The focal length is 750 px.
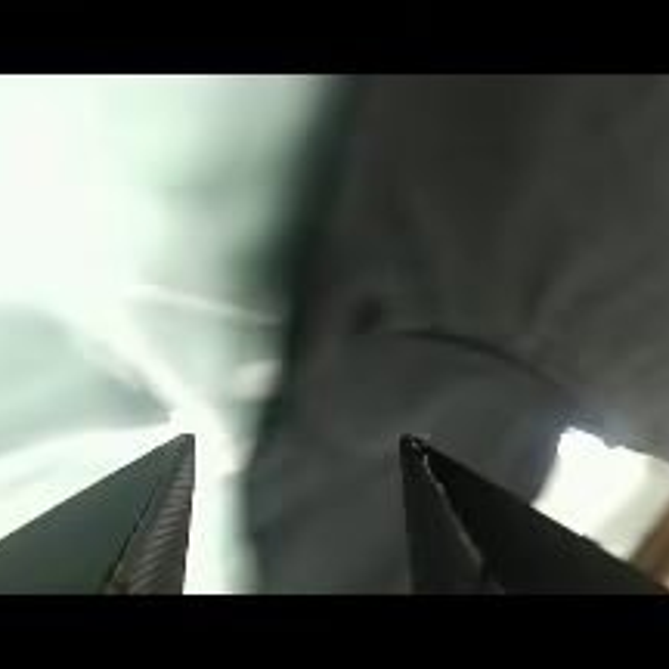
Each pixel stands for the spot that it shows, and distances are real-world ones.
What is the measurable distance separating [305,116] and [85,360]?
0.218 feet

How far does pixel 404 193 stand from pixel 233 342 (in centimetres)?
5.6

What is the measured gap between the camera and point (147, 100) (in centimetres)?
12.6

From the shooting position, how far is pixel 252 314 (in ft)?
0.565

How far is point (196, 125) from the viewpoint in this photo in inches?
5.33

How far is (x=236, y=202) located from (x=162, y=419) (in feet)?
0.179

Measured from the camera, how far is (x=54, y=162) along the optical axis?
0.121 metres

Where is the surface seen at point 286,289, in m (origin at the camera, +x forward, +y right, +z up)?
(0.175, -0.011, 0.011)

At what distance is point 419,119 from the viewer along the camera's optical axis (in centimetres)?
17.5

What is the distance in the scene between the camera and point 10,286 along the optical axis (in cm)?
12.8

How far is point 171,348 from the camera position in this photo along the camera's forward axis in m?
0.161

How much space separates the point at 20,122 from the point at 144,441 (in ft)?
0.265

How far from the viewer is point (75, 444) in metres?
0.158

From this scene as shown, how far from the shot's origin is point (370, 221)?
0.182 metres

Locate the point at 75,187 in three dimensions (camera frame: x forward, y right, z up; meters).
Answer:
(0.126, -0.044, 0.025)

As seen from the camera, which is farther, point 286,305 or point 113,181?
point 286,305

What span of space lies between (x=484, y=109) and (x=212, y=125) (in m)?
0.082

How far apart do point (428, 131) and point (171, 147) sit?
70 millimetres

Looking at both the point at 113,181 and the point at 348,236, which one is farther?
the point at 348,236

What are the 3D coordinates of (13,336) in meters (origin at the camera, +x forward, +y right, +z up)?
(0.134, -0.058, 0.000)
